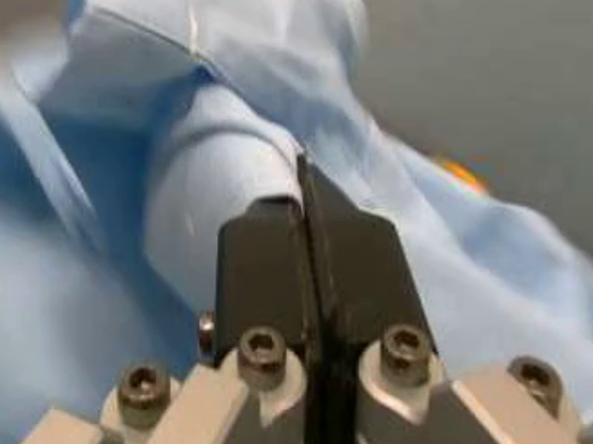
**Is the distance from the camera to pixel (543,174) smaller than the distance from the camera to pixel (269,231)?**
No.

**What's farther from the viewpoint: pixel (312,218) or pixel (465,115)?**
Pixel (465,115).

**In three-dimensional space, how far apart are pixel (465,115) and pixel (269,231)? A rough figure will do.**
46 cm.

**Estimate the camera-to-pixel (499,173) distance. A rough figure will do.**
55 cm.

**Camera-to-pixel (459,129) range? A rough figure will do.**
55 cm.

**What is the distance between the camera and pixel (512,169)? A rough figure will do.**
55 cm.

